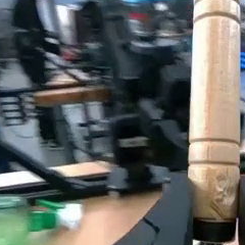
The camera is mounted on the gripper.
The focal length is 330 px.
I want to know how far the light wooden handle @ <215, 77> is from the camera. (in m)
I'd estimate 0.10 m.
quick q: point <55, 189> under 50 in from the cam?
yes
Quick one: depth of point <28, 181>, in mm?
The depth is 768 mm.
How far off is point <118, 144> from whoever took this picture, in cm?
Estimated at 40 cm.
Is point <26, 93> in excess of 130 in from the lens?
no
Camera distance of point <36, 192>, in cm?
About 70 cm from the camera.
